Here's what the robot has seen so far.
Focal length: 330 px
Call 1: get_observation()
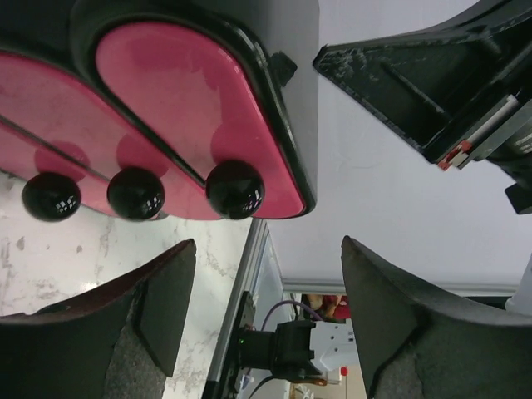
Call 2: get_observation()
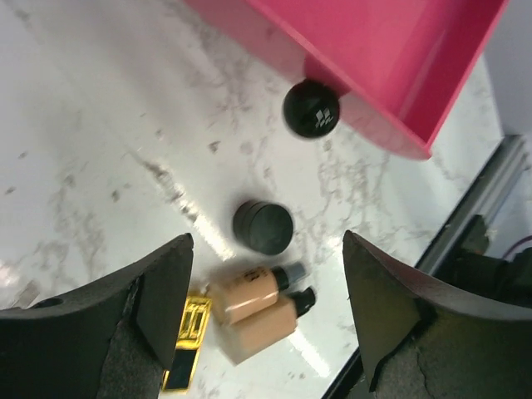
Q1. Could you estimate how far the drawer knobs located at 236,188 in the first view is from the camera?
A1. 162 mm

